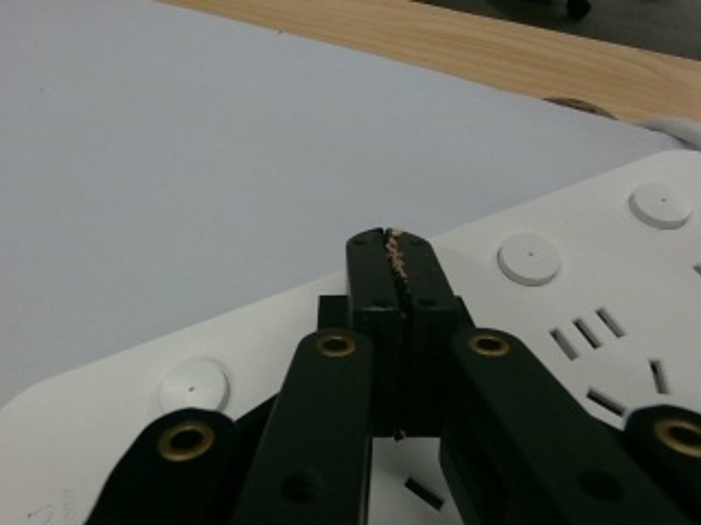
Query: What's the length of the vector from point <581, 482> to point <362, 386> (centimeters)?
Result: About 2.7 centimeters.
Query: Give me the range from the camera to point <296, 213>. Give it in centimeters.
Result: About 17.3 centimeters.
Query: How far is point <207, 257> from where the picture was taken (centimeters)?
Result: About 16.1 centimeters.
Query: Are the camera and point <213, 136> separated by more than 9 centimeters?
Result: Yes.
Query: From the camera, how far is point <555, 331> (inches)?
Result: About 4.2 inches.
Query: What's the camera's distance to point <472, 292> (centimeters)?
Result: About 11.2 centimeters.
